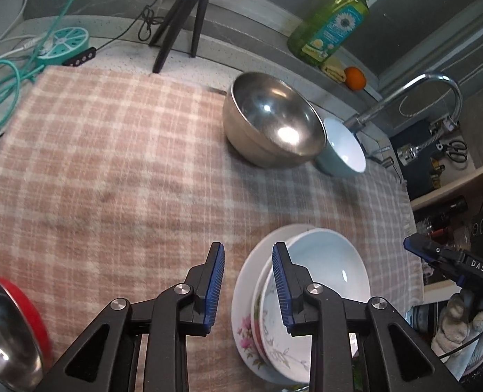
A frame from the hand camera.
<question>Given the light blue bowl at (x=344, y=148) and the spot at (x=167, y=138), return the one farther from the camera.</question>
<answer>light blue bowl at (x=344, y=148)</answer>
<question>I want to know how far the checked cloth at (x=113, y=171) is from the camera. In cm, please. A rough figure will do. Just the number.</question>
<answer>19</answer>
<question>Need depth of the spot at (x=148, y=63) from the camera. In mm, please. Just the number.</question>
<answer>304</answer>
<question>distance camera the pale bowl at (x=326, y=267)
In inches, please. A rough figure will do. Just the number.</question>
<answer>10</answer>
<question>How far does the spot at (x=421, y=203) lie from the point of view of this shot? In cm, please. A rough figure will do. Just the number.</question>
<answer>50</answer>
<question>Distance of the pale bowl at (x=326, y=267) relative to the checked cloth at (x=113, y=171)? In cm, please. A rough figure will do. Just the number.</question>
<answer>28</answer>
